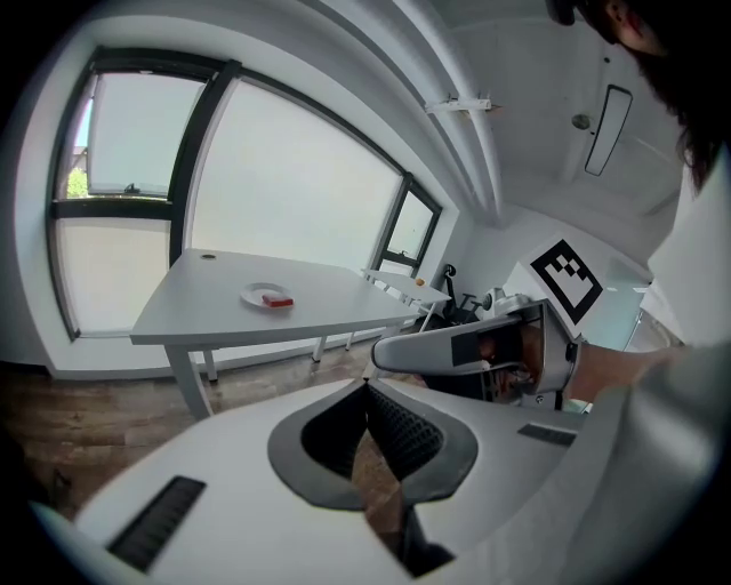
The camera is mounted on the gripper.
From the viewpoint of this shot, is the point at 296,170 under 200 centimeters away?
Yep
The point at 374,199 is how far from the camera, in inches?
~61.0 inches
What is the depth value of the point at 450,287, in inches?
~99.0 inches
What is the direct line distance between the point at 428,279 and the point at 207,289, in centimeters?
~240.8 centimeters
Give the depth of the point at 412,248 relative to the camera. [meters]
~2.283 meters
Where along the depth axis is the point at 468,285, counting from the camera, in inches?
~109.9 inches
